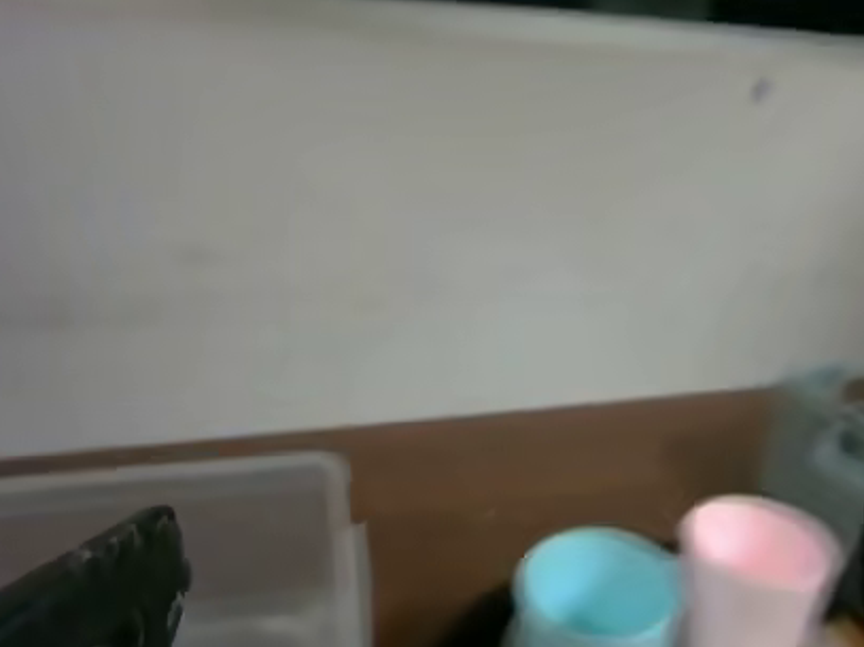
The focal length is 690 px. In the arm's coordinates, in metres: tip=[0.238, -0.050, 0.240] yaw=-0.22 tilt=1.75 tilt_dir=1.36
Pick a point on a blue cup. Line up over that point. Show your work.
Blue cup: at (597, 578)
Going straight down, the gripper lands: below the image
Error right in the image: about 0.050 m
Error up in the image: about 0.218 m
Image right, in the arm's axes = (cos(yaw), sin(yaw)) = (cos(-0.22), sin(-0.22)) = (0.976, -0.218)
Image up, in the arm's axes = (-sin(yaw), cos(yaw)) = (0.218, 0.976)
Move = error right * image right + error up * image up = 0.050 * (0.976, -0.218) + 0.218 * (0.218, 0.976) = (0.096, 0.202) m
Target = tip + move = (0.238, -0.050) + (0.096, 0.202) = (0.334, 0.152) m
Length of the move = sqrt(0.096^2 + 0.202^2) = 0.224 m
Lined up before the move (within 0.02 m)? 0.224 >= 0.02, so no
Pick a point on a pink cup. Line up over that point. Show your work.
Pink cup: at (758, 548)
Going straight down, the gripper lands: below the image
Error right in the image: about 0.137 m
Error up in the image: about 0.235 m
Image right, in the arm's axes = (cos(yaw), sin(yaw)) = (cos(-0.22), sin(-0.22)) = (0.976, -0.218)
Image up, in the arm's axes = (-sin(yaw), cos(yaw)) = (0.218, 0.976)
Move = error right * image right + error up * image up = 0.137 * (0.976, -0.218) + 0.235 * (0.218, 0.976) = (0.185, 0.199) m
Target = tip + move = (0.238, -0.050) + (0.185, 0.199) = (0.423, 0.149) m
Length of the move = sqrt(0.185^2 + 0.199^2) = 0.272 m
Lined up before the move (within 0.02 m)? 0.272 >= 0.02, so no
